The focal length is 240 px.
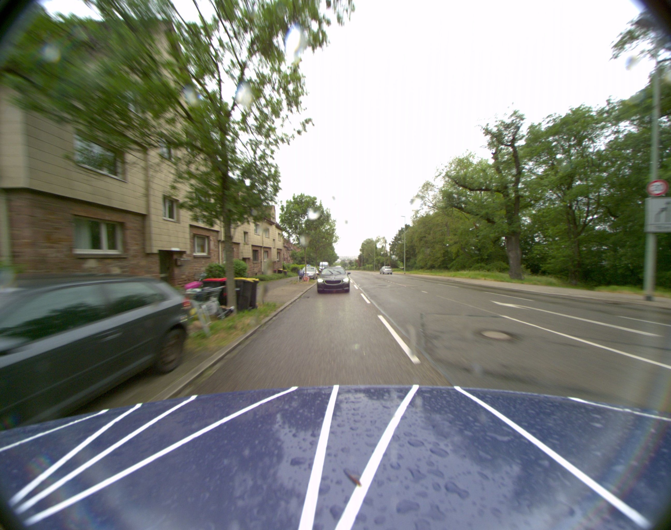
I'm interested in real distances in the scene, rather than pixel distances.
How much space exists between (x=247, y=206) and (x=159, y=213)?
6.99 meters

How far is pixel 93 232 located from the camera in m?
9.76

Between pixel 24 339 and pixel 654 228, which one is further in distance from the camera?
pixel 654 228

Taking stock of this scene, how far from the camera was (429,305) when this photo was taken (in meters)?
8.62

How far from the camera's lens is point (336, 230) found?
31732 mm

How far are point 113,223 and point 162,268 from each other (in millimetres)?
4020

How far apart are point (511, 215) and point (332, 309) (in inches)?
887

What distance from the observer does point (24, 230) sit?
605 cm

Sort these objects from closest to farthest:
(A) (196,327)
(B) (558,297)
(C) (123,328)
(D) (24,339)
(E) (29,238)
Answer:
1. (D) (24,339)
2. (C) (123,328)
3. (A) (196,327)
4. (E) (29,238)
5. (B) (558,297)

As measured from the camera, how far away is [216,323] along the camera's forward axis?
6.13 m

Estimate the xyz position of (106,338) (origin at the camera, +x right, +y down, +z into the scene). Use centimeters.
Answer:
(-243, 75, 249)

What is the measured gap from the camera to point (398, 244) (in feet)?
236

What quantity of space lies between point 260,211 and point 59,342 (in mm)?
4782

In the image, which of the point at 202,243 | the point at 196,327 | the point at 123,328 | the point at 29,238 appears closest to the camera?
the point at 123,328

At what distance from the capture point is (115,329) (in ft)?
8.56

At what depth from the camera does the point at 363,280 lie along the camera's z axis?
76.6 feet

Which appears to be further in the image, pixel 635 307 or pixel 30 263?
pixel 635 307

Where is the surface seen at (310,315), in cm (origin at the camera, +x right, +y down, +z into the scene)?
(-90, 161, 798)

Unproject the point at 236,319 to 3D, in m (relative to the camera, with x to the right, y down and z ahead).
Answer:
(-2.80, 1.43, 6.54)

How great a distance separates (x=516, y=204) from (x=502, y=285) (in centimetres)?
964

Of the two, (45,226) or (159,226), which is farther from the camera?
(159,226)

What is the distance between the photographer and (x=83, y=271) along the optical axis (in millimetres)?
7397

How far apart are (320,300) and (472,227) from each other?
35.0 m
